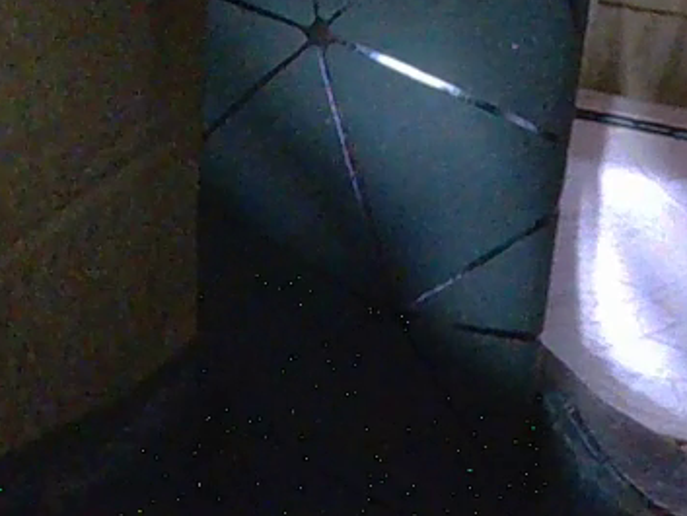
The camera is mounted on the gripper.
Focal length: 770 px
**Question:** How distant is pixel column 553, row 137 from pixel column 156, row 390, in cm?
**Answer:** 7 centimeters

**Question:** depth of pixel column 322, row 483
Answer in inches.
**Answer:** 5 inches

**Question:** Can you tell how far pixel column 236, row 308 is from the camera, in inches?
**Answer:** 5 inches

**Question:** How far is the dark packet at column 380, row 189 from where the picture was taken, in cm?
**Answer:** 11 centimeters

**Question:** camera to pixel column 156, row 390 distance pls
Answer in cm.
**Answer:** 12 centimeters

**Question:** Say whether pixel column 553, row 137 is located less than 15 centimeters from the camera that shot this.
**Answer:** yes

